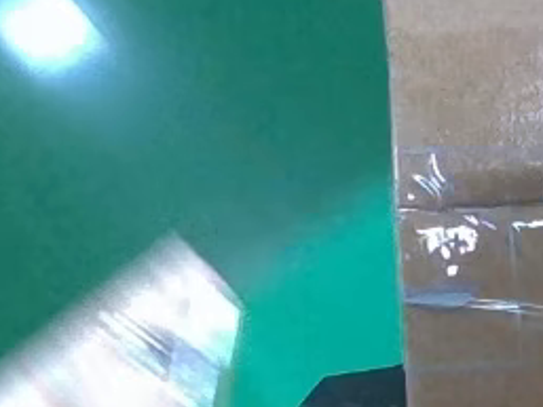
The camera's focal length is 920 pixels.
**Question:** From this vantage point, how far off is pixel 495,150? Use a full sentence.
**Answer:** Pixel 495,150 lies at roughly 5 in from the camera.

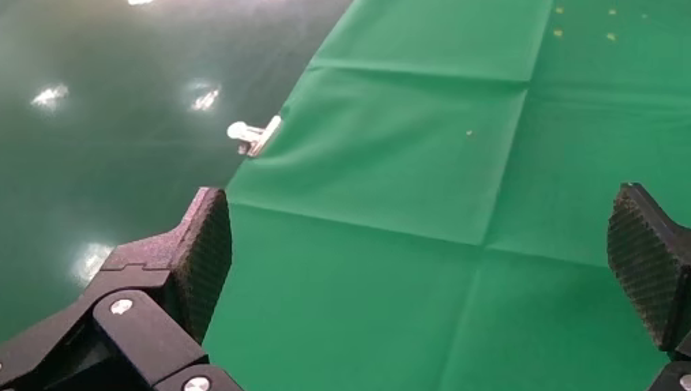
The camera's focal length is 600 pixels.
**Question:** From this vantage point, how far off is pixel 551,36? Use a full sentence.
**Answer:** Pixel 551,36 lies at roughly 30 in from the camera.

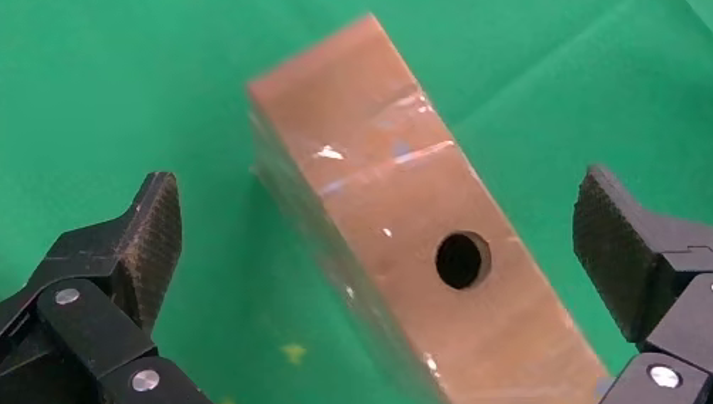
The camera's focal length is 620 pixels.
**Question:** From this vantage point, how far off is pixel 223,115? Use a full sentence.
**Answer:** Pixel 223,115 lies at roughly 18 in from the camera.

